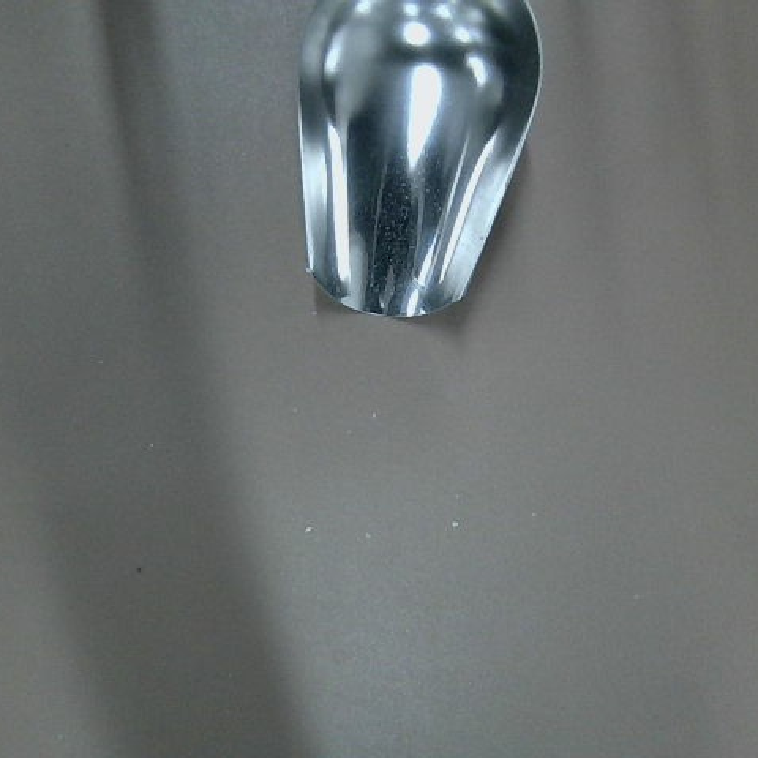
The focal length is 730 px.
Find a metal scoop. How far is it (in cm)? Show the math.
Location: (416, 158)
Edges: (300, 159), (518, 159)
Span in the image = 518 - 300 = 218 px
Physical span ≈ 9.1 cm
Depth = focal length · physical span / span in the image = 730 · 9.1 / 218 = 30.5 cm
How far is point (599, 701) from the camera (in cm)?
34.5
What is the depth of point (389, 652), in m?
0.34
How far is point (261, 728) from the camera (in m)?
0.34
